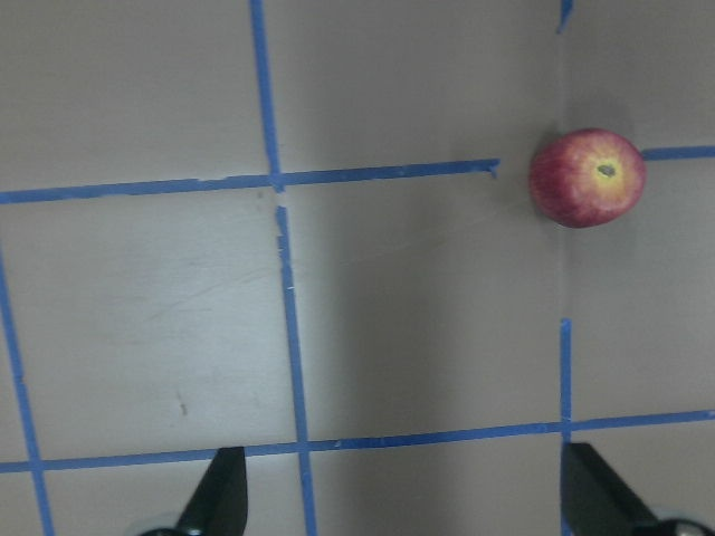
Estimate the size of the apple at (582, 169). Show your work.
Real size ≈ 7.0 cm
Edge pixels: (565, 134), (608, 220)
Size in the image = √((608 − 565)² + (220 − 134)²) = 96 px
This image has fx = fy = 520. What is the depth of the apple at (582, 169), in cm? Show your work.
Distance = focal length × real size / size in the image = 520 × 7.0 / 96 = 37.9 cm
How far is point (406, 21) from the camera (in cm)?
40.5
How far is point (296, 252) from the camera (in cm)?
43.6
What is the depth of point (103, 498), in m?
0.470
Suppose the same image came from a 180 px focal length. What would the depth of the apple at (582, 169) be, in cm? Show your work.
Distance = focal length × real size / size in the image = 180 × 7.0 / 96 = 13.1 cm
